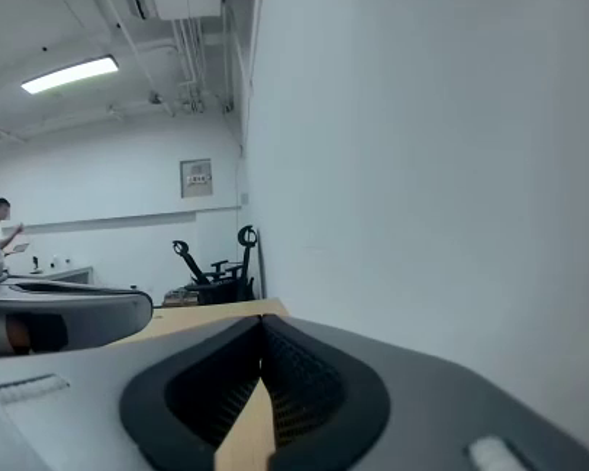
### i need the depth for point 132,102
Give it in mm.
2155 mm

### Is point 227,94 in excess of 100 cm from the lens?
Yes

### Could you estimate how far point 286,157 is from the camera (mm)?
682 mm

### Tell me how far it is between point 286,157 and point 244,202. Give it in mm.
2317 mm

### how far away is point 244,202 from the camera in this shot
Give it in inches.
114.0 in

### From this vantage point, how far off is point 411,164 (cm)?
21.0 cm

